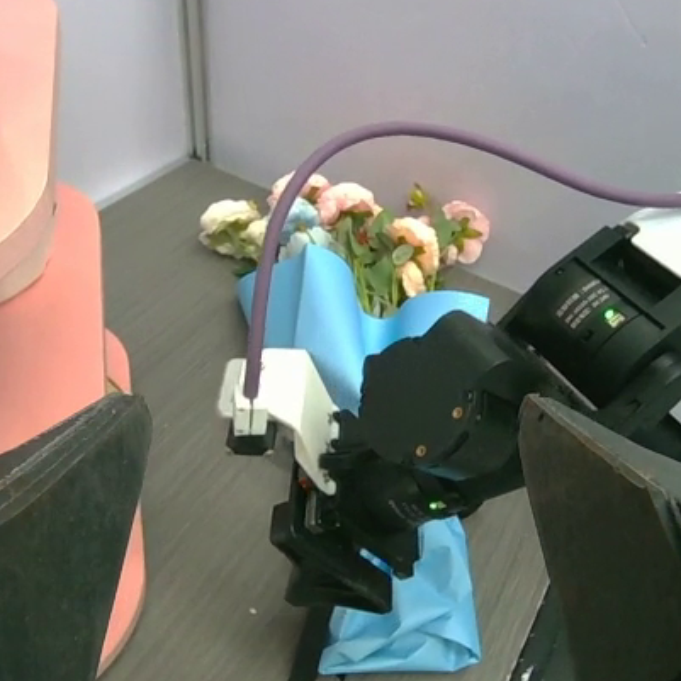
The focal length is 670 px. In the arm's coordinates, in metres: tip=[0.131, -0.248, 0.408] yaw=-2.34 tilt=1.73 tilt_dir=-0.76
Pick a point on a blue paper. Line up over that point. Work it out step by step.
Blue paper: at (427, 634)
Going straight down, the gripper lands: below the image
Gap right in the image ≈ 0.087 m
Gap up in the image ≈ 0.113 m
Image right, in the arm's axes = (cos(yaw), sin(yaw)) = (cos(-2.34), sin(-2.34)) = (-0.696, -0.718)
Image up, in the arm's axes = (-sin(yaw), cos(yaw)) = (0.718, -0.696)
Move = gap right × image right + gap up × image up = 0.087 × (-0.696, -0.718) + 0.113 × (0.718, -0.696) = (0.021, -0.141) m
Goal = tip + move = (0.131, -0.248) + (0.021, -0.141) = (0.152, -0.389) m
Length of the move = √(0.021² + (-0.141)²) = 0.143 m
Lined up to begin with (within 0.02 m)? 0.143 ≥ 0.02, so no
